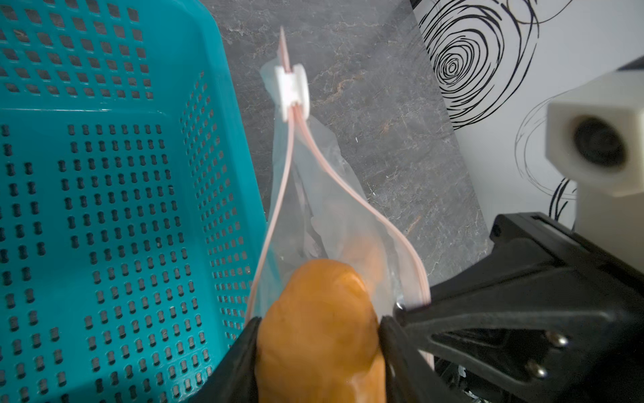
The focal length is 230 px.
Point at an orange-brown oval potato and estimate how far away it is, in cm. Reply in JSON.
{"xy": [320, 361], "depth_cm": 7.3}
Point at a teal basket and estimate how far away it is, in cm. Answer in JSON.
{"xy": [132, 223], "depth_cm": 20.4}
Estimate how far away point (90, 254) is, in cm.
18.6
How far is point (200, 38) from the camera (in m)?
0.169
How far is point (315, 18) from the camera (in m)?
0.387
